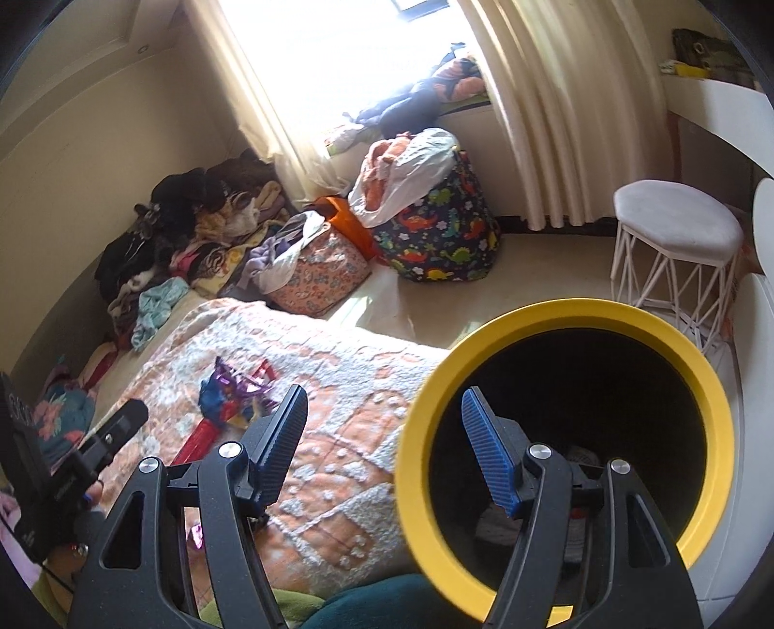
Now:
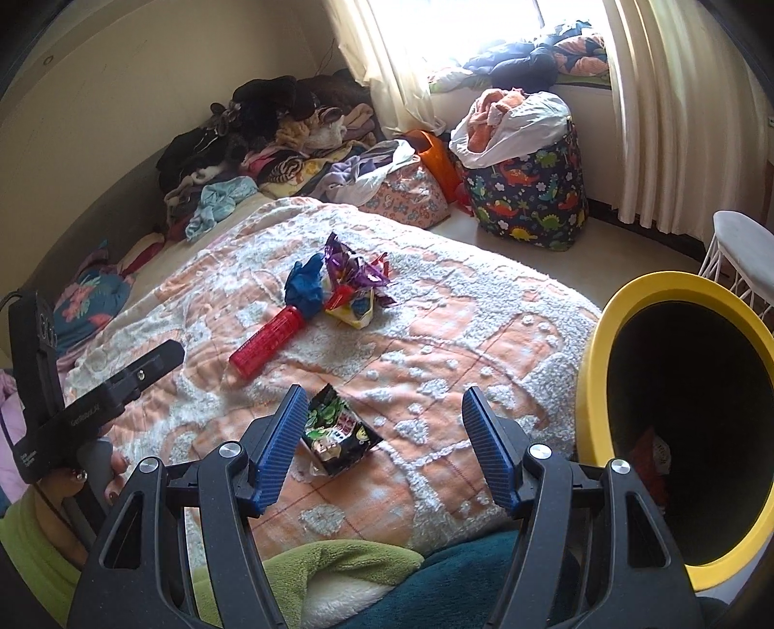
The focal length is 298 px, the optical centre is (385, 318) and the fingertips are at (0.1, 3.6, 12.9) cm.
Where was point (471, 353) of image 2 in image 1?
[331, 438]
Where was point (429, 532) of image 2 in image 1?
[322, 581]
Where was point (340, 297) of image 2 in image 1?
[228, 411]
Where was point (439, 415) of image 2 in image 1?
[309, 493]
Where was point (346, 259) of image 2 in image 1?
[230, 377]
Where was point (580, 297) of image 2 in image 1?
[439, 356]
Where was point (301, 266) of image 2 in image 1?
[206, 384]
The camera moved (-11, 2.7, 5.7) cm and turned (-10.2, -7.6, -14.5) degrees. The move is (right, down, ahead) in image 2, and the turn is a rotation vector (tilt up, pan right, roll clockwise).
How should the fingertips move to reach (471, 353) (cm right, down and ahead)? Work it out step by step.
Same point in image 1: (331, 438)
Lens distortion: too large to triangulate
Depth by eye ≈ 24.1 cm
Right of the camera ≈ 7.2 cm
Down from the camera ≈ 3.0 cm
Offset = (right, down, depth) − fingertips = (7.2, 3.0, 24.1) − (0.1, 3.6, 12.9) = (7.1, -0.6, 11.2) cm
Between the fingers? no
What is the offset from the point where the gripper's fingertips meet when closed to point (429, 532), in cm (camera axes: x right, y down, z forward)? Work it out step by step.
Same point in image 1: (322, 581)
Lens distortion: too large to triangulate
Depth by eye ≈ 16.5 cm
Right of the camera ≈ 3.1 cm
Down from the camera ≈ 14.9 cm
Offset = (right, down, depth) − fingertips = (3.1, 14.9, 16.5) − (0.1, 3.6, 12.9) = (3.0, 11.3, 3.6) cm
Between the fingers? no
